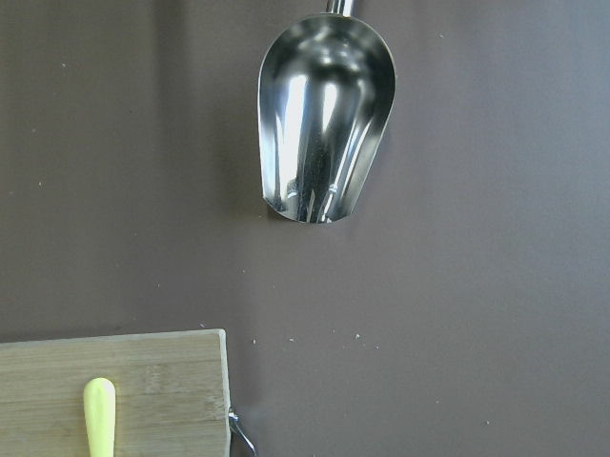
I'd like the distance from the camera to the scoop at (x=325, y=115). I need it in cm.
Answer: Looks like 32.2 cm.
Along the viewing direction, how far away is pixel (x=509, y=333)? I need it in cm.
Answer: The camera is 34.4 cm from pixel (x=509, y=333).
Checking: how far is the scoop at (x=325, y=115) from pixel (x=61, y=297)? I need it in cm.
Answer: Close to 24.8 cm.
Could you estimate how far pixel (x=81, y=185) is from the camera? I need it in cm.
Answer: 34.6 cm or so.
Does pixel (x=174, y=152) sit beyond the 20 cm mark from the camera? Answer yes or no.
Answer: yes
